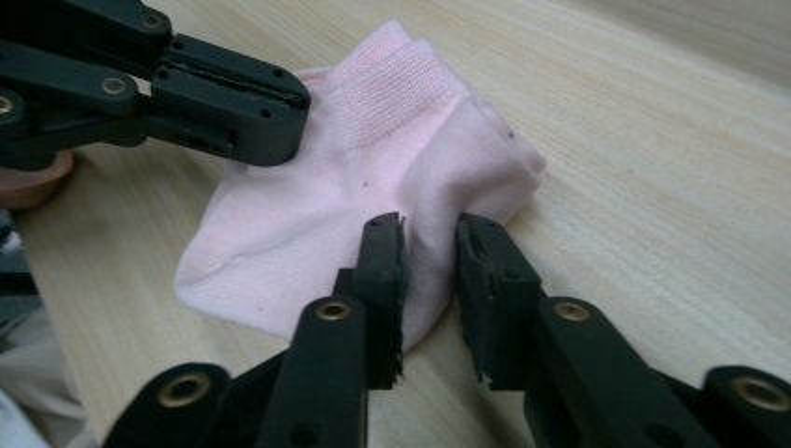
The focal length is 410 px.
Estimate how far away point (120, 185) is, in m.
0.16
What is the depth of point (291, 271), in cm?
9.5
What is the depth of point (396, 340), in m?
0.07
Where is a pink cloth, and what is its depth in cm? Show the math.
Pixel: (411, 150)
Edge pixels: (265, 331), (455, 77)
Apparent size = √((455 − 265)² + (331 − 77)²) = 317 px
True size ≈ 7.6 cm
Depth = focal length × true size ÷ apparent size = 410 × 7.6 ÷ 317 = 9.8 cm
